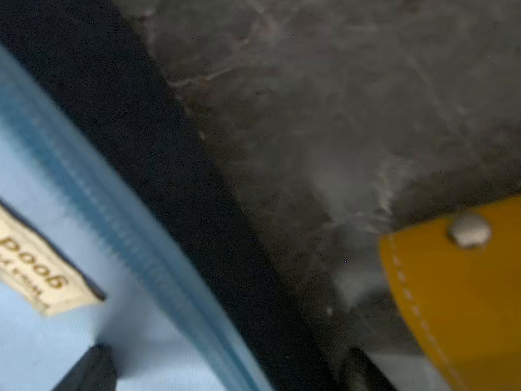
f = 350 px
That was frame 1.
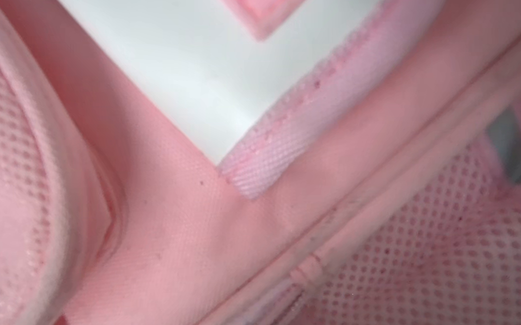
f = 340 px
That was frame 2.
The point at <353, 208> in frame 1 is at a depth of 0.085 m.
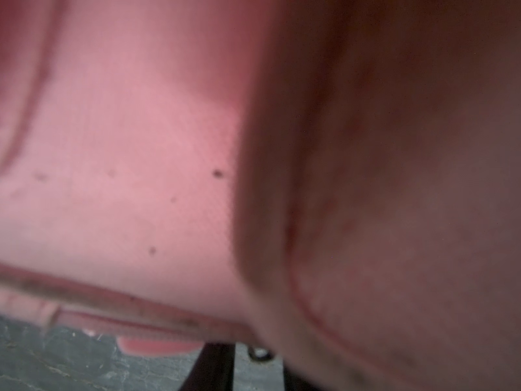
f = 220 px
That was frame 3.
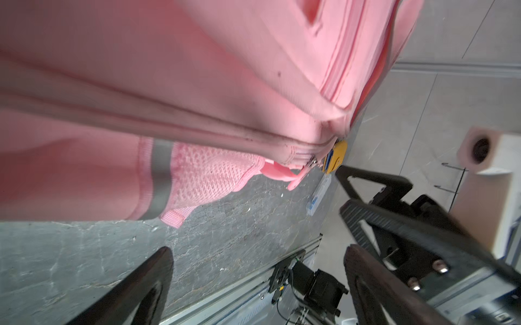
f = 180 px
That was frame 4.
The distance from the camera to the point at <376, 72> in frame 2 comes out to 0.062 m.
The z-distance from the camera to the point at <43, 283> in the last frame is 0.119 m.
